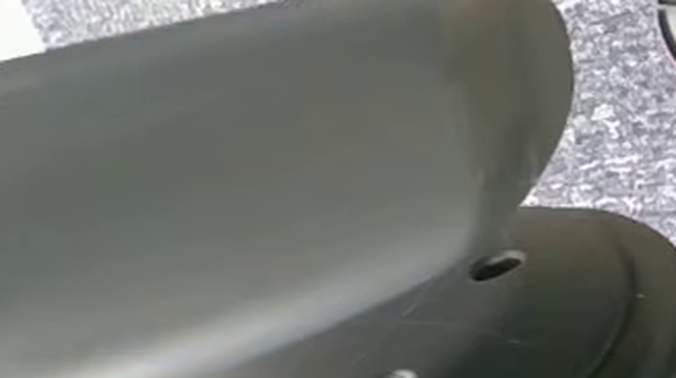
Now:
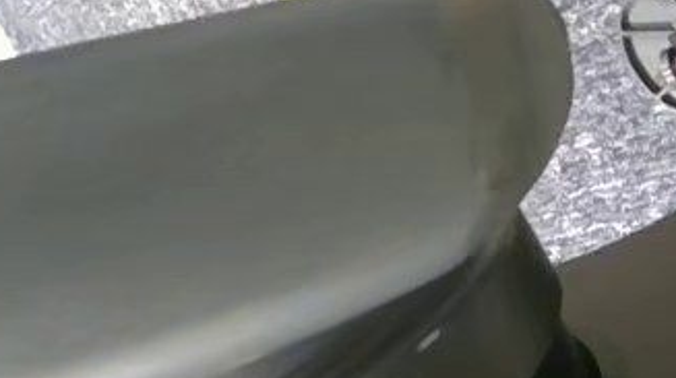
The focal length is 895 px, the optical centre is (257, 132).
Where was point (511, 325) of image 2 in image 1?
out of view
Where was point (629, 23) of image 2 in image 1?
out of view
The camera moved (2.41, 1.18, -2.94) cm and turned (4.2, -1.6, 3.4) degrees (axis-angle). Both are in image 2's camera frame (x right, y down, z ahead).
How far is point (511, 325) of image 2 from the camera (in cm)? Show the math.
In image 1: out of view, so can't triangulate
Depth by eye: about 14.0 cm
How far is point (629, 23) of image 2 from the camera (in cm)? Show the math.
In image 1: out of view, so can't triangulate
Depth by eye: about 60.9 cm
